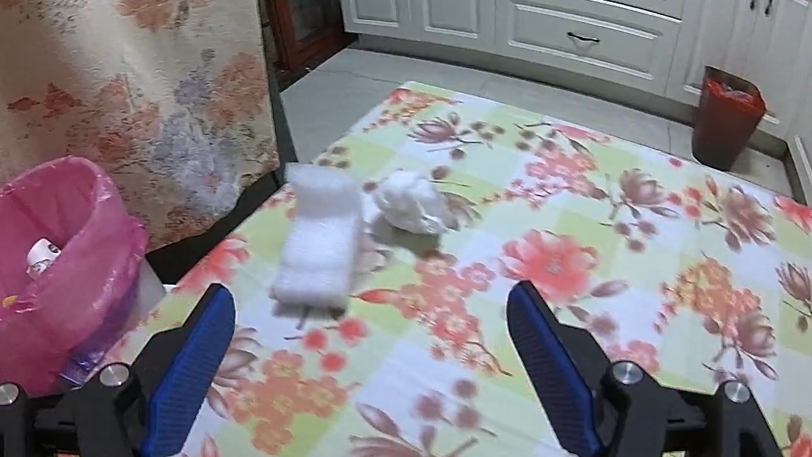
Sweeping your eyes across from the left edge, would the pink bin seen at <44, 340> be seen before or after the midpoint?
before
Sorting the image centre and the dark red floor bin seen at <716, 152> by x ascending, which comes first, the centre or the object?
the centre
